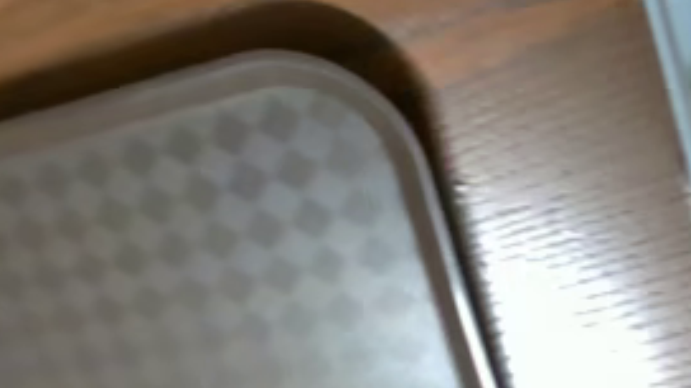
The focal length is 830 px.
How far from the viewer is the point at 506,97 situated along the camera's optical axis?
253 mm

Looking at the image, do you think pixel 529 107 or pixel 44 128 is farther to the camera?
pixel 44 128

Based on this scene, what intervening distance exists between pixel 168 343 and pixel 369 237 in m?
0.090

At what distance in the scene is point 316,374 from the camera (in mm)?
301

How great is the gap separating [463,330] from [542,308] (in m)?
0.027

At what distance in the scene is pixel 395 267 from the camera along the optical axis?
0.915 ft

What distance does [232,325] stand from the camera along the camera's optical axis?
0.301 metres

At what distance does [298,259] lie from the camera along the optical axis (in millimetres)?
286

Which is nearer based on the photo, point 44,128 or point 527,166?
point 527,166

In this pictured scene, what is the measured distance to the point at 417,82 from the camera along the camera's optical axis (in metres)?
0.257

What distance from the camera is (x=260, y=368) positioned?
0.306 metres

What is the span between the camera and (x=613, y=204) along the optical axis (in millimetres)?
257

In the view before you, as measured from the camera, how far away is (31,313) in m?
0.320

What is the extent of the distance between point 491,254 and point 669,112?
0.072m

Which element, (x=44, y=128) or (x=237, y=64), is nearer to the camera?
(x=237, y=64)

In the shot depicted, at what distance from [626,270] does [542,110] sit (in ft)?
0.194

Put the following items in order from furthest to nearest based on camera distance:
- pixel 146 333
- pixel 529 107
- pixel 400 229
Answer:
pixel 146 333 → pixel 400 229 → pixel 529 107

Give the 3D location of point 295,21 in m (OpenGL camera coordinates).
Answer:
(-0.016, 0.055, -0.259)

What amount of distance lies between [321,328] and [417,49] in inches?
4.13

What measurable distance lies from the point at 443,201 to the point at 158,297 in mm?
111

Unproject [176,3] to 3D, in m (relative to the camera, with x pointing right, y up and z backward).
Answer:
(-0.055, 0.062, -0.265)

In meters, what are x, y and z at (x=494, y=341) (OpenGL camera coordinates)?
(0.051, -0.049, -0.283)

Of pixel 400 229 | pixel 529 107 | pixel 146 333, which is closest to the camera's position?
pixel 529 107
